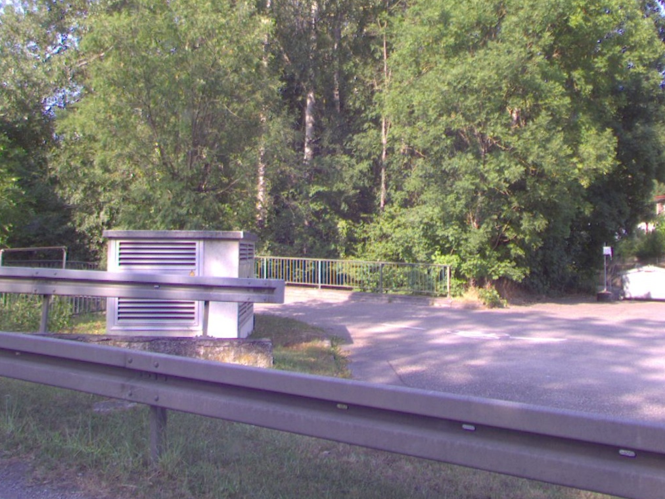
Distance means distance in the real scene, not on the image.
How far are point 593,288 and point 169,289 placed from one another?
86.2 ft

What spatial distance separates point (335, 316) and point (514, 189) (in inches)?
321

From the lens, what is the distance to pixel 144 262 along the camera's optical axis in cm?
993

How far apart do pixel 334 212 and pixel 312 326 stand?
67.3 feet

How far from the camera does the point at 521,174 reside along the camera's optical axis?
18.2 metres

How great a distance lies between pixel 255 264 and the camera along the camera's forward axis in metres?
12.7

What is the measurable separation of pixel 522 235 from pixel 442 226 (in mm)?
2527

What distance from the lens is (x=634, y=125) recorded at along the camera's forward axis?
2572 centimetres

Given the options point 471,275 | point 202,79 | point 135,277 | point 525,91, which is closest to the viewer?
point 135,277

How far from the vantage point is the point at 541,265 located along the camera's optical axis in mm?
24824

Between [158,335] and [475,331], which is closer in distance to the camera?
[158,335]

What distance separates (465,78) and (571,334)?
737cm

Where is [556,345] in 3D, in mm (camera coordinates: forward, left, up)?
(13074, -4495, -1838)

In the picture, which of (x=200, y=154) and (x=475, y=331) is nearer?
(x=200, y=154)

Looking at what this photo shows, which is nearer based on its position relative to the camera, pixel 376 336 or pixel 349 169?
pixel 376 336

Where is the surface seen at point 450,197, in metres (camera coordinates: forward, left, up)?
(20.28, -3.71, 1.58)

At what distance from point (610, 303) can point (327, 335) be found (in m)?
16.4

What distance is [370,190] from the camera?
3508cm

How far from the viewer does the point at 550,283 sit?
24.9m

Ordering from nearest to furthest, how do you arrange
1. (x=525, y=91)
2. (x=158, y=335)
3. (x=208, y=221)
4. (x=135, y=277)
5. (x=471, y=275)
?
1. (x=135, y=277)
2. (x=158, y=335)
3. (x=208, y=221)
4. (x=525, y=91)
5. (x=471, y=275)

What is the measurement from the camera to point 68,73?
30.4 metres

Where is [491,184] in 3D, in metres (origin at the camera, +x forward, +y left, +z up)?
(19.86, -4.93, 1.94)

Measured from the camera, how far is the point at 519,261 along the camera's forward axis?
22.3m
